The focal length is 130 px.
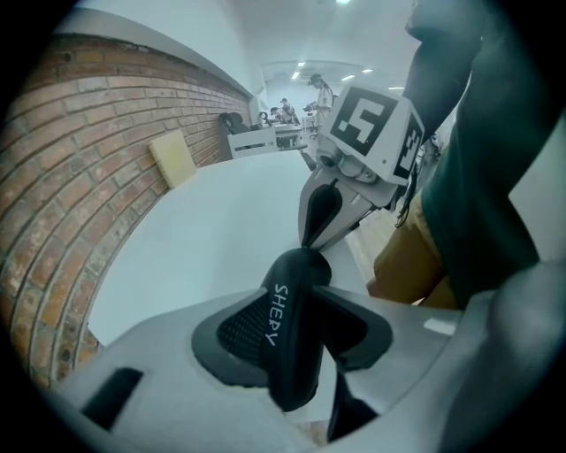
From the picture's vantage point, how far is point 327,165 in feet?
0.452

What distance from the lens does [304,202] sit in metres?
0.188

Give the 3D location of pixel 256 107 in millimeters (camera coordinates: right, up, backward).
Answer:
(-612, 2404, -2191)

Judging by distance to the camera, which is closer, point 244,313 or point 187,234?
point 244,313

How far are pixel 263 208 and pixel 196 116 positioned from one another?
3.057 feet

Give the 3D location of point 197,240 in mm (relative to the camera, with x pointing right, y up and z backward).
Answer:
(-183, -33, -245)

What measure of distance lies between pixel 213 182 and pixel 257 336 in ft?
1.645

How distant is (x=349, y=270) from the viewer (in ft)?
0.574

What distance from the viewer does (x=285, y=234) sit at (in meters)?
0.238

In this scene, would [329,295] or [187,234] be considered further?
[187,234]

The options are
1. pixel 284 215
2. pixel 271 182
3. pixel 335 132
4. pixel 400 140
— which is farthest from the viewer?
pixel 271 182

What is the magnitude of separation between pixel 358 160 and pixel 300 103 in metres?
4.278

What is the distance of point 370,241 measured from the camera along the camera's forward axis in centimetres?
109.6

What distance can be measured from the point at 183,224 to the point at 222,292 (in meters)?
0.230

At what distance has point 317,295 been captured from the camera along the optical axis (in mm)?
90

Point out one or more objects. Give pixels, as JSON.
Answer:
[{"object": "black glasses case", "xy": [285, 354]}]

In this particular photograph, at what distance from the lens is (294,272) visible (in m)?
0.115

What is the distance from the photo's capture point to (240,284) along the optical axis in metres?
0.176
